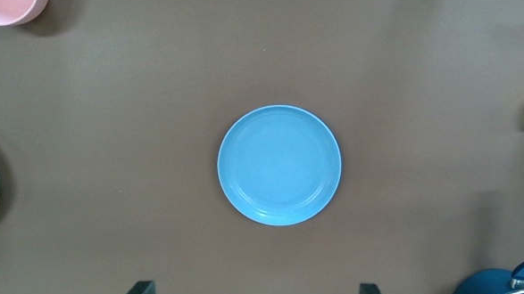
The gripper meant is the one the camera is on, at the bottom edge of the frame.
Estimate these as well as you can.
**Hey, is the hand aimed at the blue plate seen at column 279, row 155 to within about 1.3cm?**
No

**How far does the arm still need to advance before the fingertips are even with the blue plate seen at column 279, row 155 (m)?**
~0.417m

